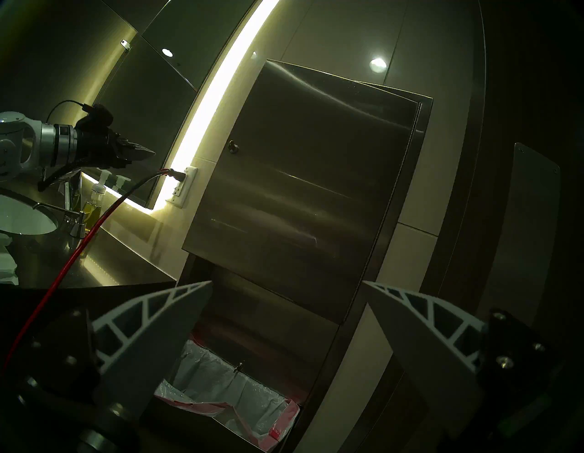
Work out how far pixel 114,279 is from the camera's viewpoint.
Answer: 49.8 centimeters
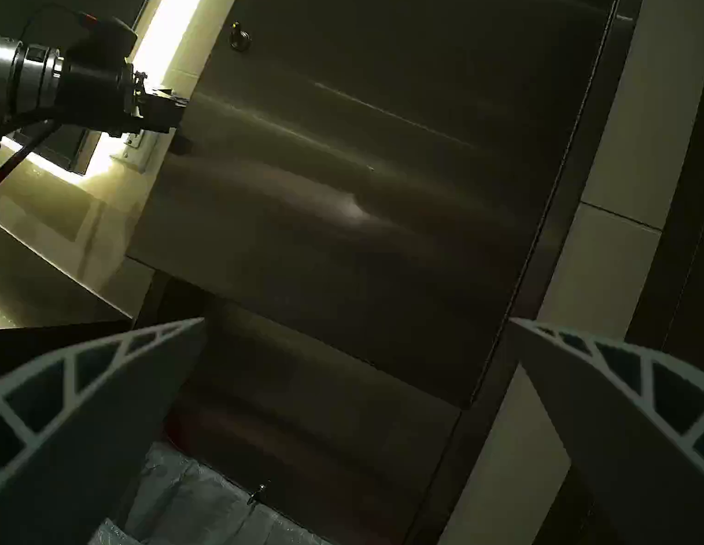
Work out how far pixel 666,287 is from the camera's viewpoint.
Answer: 21.6 centimeters
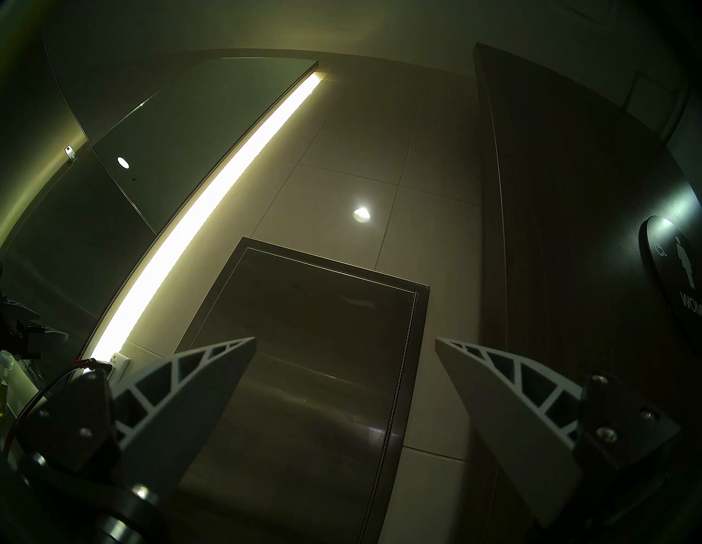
Work out how far pixel 197,63 is from the camera's viewpoint.
Answer: 120.9 centimeters
